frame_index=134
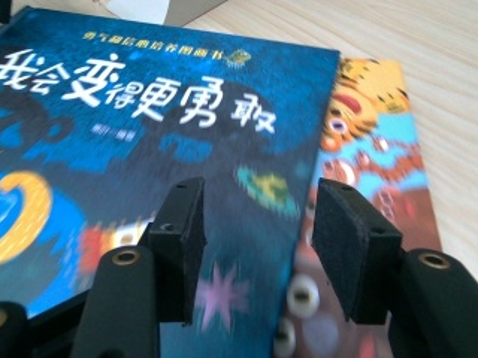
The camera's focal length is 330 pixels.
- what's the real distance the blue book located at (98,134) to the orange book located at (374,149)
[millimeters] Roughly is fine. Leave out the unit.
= 129
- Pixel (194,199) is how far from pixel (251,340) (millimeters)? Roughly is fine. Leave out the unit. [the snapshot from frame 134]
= 55
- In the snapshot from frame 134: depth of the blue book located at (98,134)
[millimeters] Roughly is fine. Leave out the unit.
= 151
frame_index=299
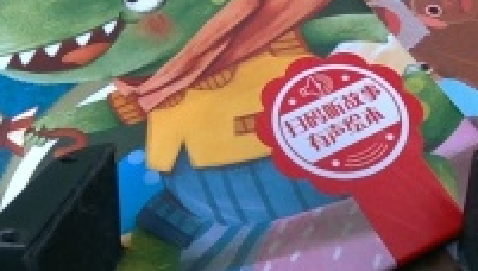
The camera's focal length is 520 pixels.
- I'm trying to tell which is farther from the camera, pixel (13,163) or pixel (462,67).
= pixel (462,67)
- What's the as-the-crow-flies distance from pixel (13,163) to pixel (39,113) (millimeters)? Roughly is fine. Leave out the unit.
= 13
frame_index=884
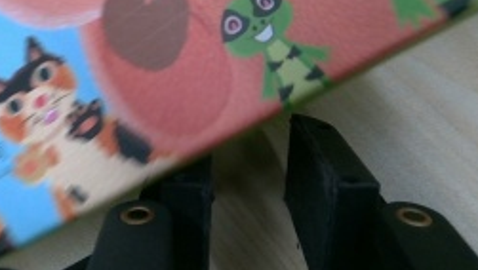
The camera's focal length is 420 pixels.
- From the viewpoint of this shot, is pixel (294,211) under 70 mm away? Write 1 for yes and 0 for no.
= 0
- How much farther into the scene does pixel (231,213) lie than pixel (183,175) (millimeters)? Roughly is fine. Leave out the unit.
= 44
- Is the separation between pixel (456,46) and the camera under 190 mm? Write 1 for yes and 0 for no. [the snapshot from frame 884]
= 1
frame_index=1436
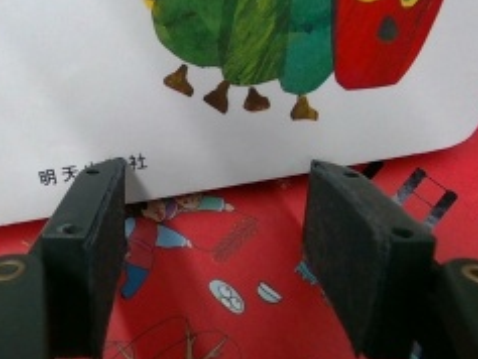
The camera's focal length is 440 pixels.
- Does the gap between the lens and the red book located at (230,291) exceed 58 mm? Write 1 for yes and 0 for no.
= 1
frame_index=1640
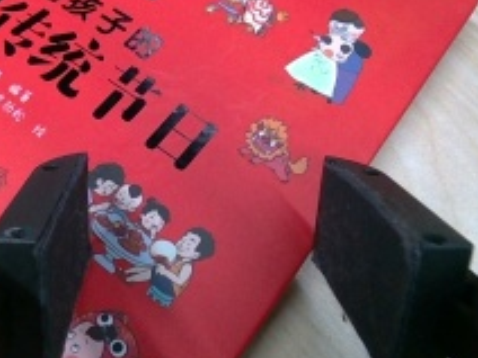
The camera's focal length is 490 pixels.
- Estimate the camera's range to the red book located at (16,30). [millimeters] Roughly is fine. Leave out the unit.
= 126
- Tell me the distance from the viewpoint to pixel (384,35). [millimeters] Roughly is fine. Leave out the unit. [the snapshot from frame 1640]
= 141
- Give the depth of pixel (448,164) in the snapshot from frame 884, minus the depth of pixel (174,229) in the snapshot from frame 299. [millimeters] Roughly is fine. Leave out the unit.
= 22
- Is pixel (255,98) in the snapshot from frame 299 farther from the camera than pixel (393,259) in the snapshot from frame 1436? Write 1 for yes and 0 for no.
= 1
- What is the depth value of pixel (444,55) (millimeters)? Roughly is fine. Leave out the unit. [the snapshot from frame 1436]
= 98
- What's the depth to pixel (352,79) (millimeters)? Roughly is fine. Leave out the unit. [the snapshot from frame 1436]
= 95
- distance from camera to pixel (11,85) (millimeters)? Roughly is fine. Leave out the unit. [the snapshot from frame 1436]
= 79
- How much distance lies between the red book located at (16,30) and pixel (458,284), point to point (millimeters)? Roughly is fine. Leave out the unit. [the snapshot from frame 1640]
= 118
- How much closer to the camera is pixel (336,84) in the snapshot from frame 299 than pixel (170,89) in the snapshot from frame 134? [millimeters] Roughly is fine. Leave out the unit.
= 56
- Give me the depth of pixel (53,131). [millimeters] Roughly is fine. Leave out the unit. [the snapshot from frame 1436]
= 84
